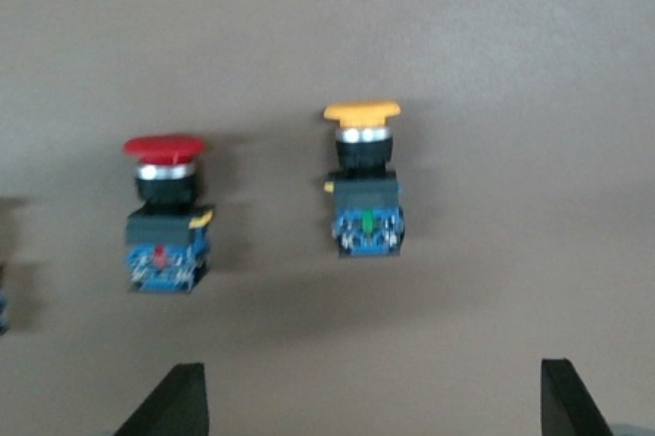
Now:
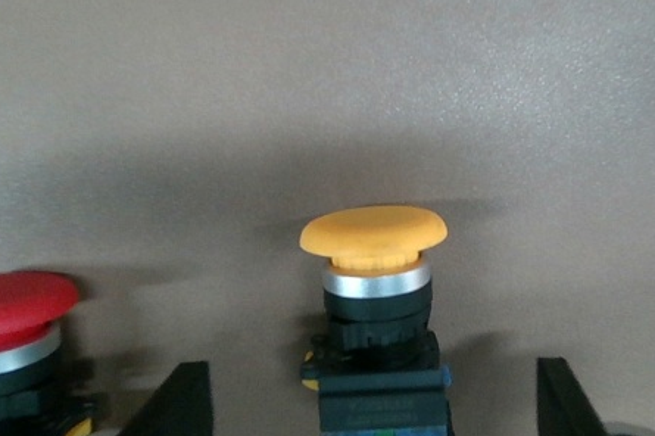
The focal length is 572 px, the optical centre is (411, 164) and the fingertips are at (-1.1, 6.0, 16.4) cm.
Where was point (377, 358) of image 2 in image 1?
[362, 172]
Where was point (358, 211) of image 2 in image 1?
[353, 101]
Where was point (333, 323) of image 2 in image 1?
[340, 156]
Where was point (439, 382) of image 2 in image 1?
[395, 187]
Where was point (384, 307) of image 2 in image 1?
[367, 147]
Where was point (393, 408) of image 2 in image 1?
[371, 199]
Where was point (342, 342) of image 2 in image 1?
[345, 165]
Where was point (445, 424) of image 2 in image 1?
[397, 207]
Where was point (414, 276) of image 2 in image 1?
[383, 132]
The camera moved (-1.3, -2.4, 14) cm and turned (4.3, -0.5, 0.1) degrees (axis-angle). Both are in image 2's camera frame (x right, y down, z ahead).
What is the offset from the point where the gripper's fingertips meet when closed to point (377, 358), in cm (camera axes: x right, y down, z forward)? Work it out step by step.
Same point in image 1: (362, 172)
Lens distortion: small
Corrected for the turn = (362, 172) rotated by (-4.3, 0.5, -0.1) degrees = (367, 215)
Parallax in y = 215 - 358 = -143 px
Pixels from centre = 215 - 164 = 51 px
Depth = (focal length * move down - pixels from centre * move ahead) / parallax = (572 * (-2.4) - 51 * 14) / (-143) = (-1372.8 - 714) / (-143) = -2086.8 / (-143) = 14.6 cm
Right of the camera = (x - centre x) * depth / focal length = (377 - 411) * 14.6 / 572 = -0.9 cm
Down from the camera = (y - centre y) * depth / focal length = (358 - 164) * 14.6 / 572 = 5.0 cm
Offset = (right, down, depth) - fingertips = (-0.9, 5.0, 14.6) - (-1.1, 6.0, 16.4) = (0.2, -1.0, -1.8) cm
Between the fingers? maybe
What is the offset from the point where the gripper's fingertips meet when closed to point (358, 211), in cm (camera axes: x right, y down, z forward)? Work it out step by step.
Same point in image 1: (353, 101)
Lens distortion: small
Corrected for the turn = (353, 101) rotated by (-4.3, 0.5, -0.1) degrees = (358, 144)
Parallax in y = 144 - 211 = -67 px
Pixels from centre = 144 - 164 = -20 px
Depth = (focal length * move down - pixels from centre * move ahead) / parallax = (572 * (-2.4) - (-20) * 14) / (-67) = (-1372.8 - (-280)) / (-67) = -1092.8 / (-67) = 16.3 cm
Right of the camera = (x - centre x) * depth / focal length = (358 - 411) * 16.3 / 572 = -1.5 cm
Down from the camera = (y - centre y) * depth / focal length = (211 - 164) * 16.3 / 572 = 1.3 cm
Offset = (right, down, depth) - fingertips = (-1.5, 1.3, 16.3) - (-1.1, 6.0, 16.4) = (-0.4, -4.7, -0.1) cm
Between the fingers? no
